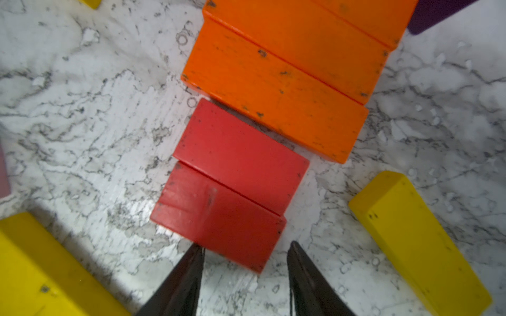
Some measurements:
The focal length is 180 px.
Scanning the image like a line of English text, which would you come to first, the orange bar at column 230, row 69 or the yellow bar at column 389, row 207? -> The orange bar.
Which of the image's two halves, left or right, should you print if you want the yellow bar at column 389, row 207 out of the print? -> Left.
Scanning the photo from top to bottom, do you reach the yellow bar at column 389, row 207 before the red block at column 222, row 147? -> No.
